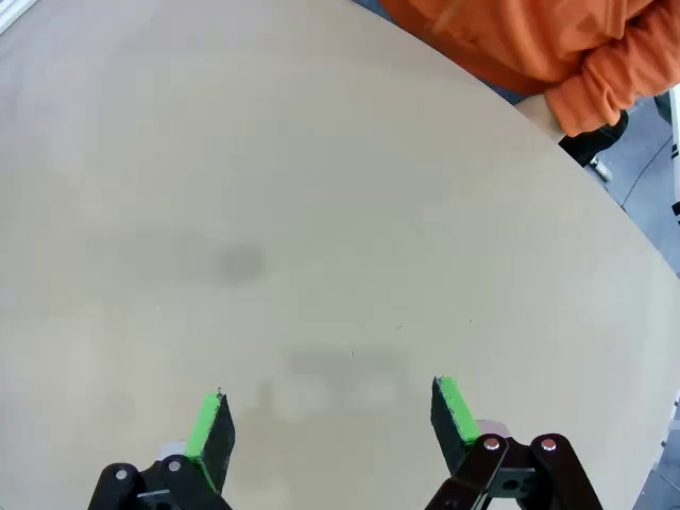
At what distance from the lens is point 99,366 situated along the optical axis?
25.3cm

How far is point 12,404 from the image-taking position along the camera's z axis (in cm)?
24.8

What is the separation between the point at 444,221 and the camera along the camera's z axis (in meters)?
0.264

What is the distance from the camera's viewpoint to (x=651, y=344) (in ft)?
0.800

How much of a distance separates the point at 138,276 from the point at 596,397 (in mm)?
361

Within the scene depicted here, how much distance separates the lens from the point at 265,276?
26.1 cm

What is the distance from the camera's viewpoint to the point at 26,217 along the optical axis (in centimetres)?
27.3

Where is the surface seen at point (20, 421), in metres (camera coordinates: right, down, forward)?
(-0.283, 0.139, 0.246)

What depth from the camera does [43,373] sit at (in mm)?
252

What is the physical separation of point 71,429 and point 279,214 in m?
0.246

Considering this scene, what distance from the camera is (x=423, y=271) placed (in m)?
0.259

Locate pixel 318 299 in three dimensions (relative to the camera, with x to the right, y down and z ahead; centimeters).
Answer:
(-1.1, 2.1, 25.8)

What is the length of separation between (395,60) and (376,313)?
0.204 m

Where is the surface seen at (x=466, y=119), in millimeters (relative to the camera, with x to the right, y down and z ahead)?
(103, -115, 276)

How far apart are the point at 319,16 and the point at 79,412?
391 millimetres

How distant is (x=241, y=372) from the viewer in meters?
0.251

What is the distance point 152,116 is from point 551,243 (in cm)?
33.4

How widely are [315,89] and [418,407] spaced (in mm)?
246
